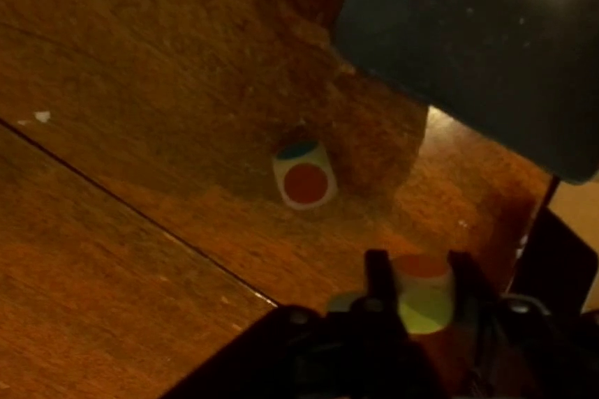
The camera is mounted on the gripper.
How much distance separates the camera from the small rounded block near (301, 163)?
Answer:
17 centimetres
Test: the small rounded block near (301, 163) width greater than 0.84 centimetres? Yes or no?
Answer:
yes
